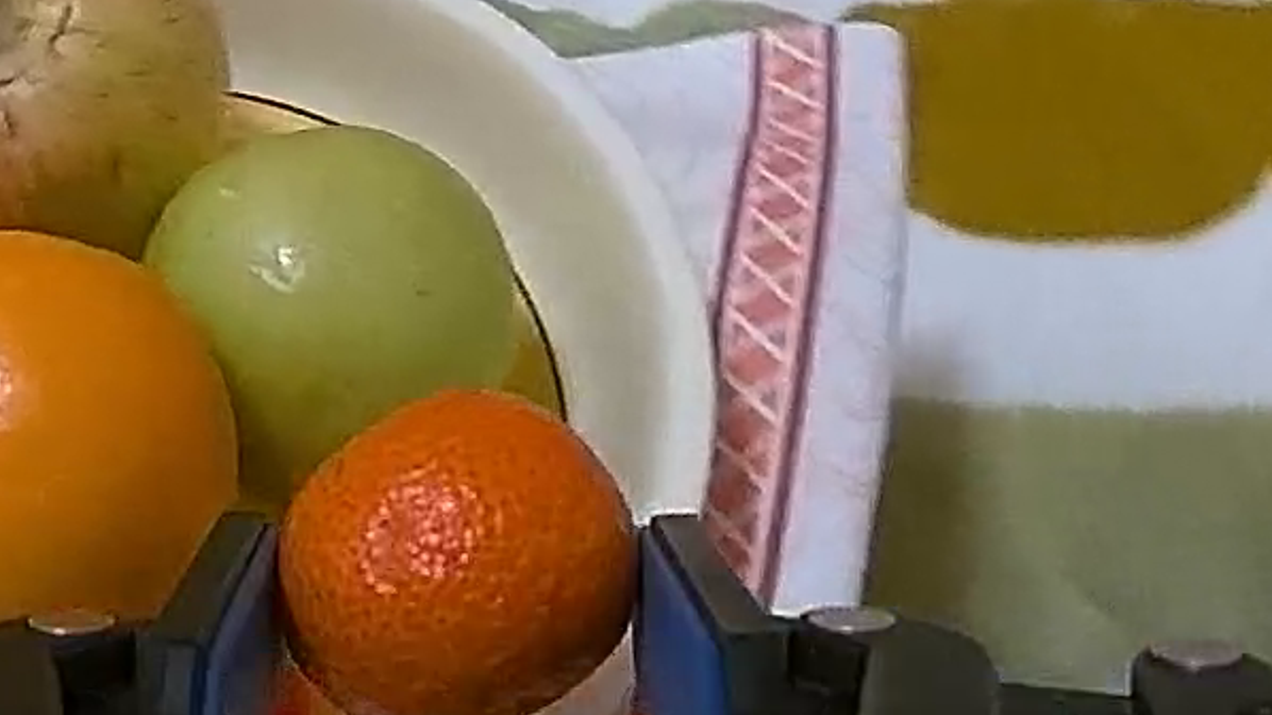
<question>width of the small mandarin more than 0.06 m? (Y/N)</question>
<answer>N.</answer>
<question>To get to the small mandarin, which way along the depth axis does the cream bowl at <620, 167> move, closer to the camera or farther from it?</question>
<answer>Closer.</answer>
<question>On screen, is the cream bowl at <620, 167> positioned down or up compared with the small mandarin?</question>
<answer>Up.</answer>
